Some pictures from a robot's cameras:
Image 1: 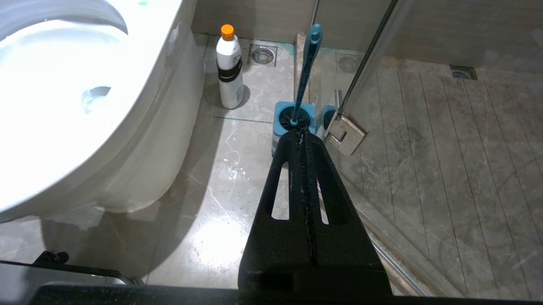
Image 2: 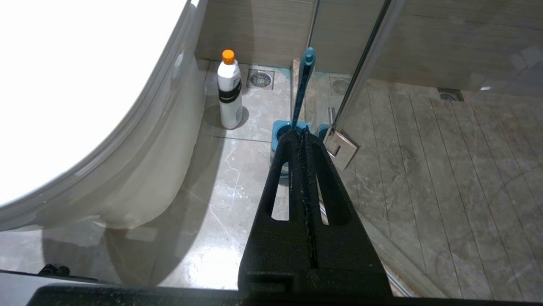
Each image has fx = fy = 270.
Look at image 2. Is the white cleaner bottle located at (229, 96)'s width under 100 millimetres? yep
